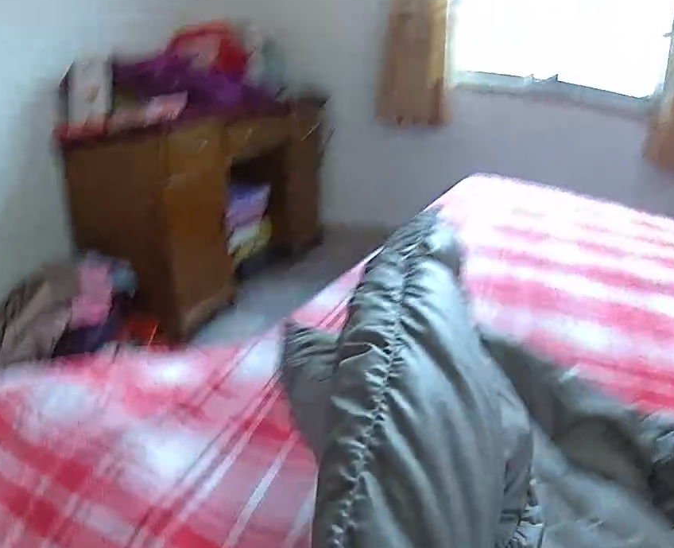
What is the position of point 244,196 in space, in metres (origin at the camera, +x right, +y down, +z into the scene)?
(-0.333, -0.285, 1.722)

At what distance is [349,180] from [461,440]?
6.897 feet

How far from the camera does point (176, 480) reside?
0.258m

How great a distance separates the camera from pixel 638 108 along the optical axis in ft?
5.199

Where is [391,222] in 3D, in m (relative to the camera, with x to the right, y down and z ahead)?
(0.231, -0.228, 2.133)

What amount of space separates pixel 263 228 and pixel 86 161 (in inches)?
30.04

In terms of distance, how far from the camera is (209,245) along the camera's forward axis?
1506mm

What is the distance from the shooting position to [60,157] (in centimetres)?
141.1

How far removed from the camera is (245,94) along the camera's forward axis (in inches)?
59.89

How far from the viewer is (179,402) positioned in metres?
0.347

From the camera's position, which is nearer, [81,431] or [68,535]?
[68,535]

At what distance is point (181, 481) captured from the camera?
259 mm

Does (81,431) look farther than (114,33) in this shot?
No

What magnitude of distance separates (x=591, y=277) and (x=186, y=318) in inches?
46.59

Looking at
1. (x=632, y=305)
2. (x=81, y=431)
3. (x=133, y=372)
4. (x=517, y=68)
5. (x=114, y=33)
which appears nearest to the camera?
(x=81, y=431)

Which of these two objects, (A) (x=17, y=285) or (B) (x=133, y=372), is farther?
(A) (x=17, y=285)

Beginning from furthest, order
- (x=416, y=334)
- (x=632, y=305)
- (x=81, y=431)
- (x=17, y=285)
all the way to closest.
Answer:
1. (x=17, y=285)
2. (x=632, y=305)
3. (x=81, y=431)
4. (x=416, y=334)

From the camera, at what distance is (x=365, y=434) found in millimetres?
86

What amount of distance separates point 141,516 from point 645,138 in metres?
2.009

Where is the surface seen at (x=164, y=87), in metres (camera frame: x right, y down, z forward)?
(-0.521, -0.570, 1.327)

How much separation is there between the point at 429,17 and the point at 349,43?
0.367 metres

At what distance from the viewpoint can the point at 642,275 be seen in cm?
62.5

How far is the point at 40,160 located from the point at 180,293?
2.222 ft
